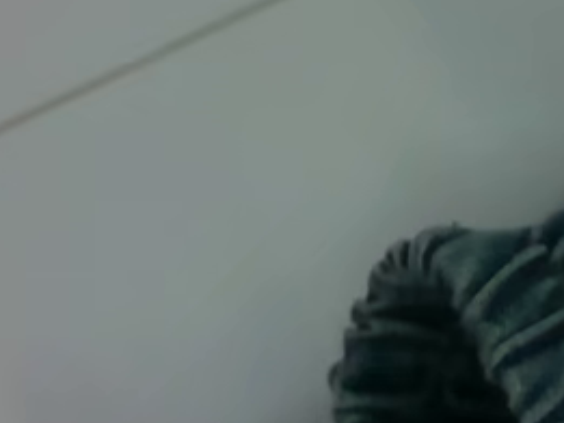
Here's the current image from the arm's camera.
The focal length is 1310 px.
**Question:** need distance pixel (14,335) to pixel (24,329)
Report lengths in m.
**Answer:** around 0.003 meters

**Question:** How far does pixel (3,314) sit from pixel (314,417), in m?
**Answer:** around 0.074 meters

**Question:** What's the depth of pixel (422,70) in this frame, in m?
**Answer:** around 0.318 meters

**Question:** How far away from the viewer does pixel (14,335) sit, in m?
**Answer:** around 0.288 meters

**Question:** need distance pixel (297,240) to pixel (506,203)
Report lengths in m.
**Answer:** around 0.047 meters

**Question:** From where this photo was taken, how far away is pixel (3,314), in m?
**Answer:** around 0.291 meters

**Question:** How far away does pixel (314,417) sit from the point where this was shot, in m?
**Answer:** around 0.269 meters

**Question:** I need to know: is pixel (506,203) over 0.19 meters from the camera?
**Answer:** yep

